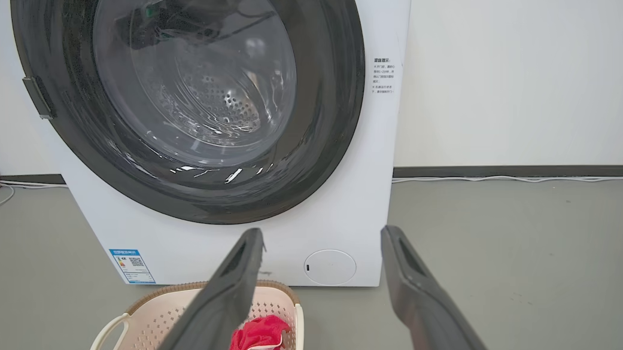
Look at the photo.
depth of the surface at x=28, y=256 relative to the surface at x=269, y=176, how much more
Around 36.2 cm.
How much larger is the depth of the surface at x=543, y=180 than that of the surface at x=591, y=208?
Around 13.1 cm.
From this vantage point, how far off is the surface at x=70, y=46?
Around 42.3 cm.
Tell me the distance between the camera and the surface at x=597, y=102.
Around 84.7 cm.
What's the z-distance of the surface at x=618, y=249 from the camera?
Around 67.4 cm.
If you stretched a string from the surface at x=543, y=180 straight to the surface at x=28, y=256, how long would it be?
Around 162.1 cm.
How far from the surface at x=70, y=46 is the surface at x=269, y=176?
Around 34.3 cm.
The surface at x=618, y=249 from the surface at x=591, y=208, distance?
Around 16.3 cm.
